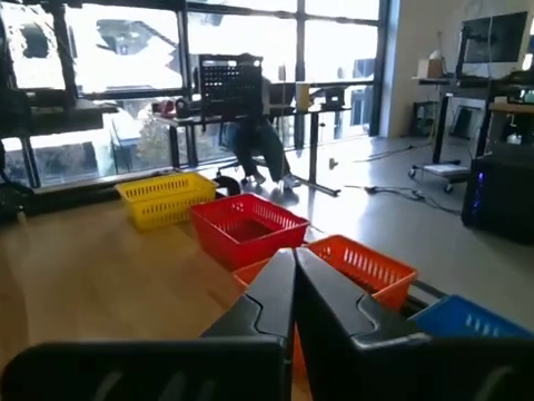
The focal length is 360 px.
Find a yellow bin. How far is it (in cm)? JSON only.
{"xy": [172, 199], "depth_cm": 58.8}
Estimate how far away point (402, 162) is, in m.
4.332
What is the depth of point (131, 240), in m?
0.555
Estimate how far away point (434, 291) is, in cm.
186.2
